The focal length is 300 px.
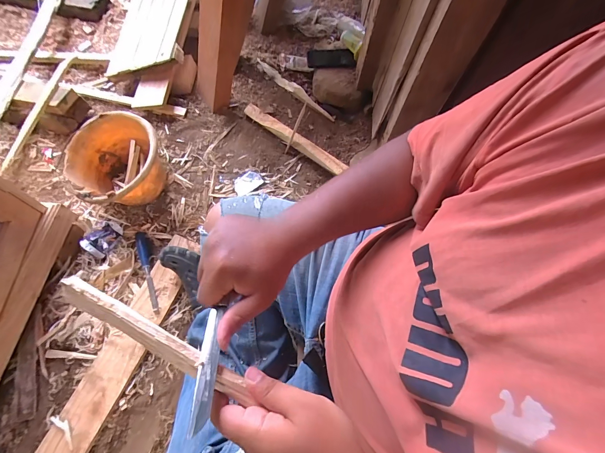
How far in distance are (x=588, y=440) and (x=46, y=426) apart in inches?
35.77

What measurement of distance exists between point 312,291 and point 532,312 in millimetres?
338

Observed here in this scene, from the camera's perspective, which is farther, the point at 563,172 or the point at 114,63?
the point at 114,63

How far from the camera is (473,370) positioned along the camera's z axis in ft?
0.792

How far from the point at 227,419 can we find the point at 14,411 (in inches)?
28.05

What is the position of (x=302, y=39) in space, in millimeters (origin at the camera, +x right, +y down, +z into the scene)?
(-1, -726, 1157)

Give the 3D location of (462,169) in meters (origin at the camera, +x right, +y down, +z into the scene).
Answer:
(0.164, -0.058, 0.306)

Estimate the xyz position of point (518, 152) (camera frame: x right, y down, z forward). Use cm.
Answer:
(16.7, -5.7, 23.0)

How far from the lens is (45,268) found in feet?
2.416

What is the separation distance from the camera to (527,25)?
549mm

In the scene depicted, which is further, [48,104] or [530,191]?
[48,104]

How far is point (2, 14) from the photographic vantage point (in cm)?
118.6

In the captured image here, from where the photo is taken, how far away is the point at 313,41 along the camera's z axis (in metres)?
1.151

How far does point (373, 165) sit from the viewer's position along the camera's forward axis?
38.7 cm

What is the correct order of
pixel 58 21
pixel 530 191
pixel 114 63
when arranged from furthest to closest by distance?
pixel 58 21 → pixel 114 63 → pixel 530 191

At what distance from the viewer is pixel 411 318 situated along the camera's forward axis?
0.313 meters

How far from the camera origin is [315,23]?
4.021ft

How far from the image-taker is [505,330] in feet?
0.744

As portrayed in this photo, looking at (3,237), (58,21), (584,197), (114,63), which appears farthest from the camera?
(58,21)

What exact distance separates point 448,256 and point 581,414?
13.5cm

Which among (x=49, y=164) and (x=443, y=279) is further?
(x=49, y=164)

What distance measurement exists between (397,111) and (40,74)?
1257 millimetres

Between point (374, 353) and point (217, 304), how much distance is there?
0.586 feet
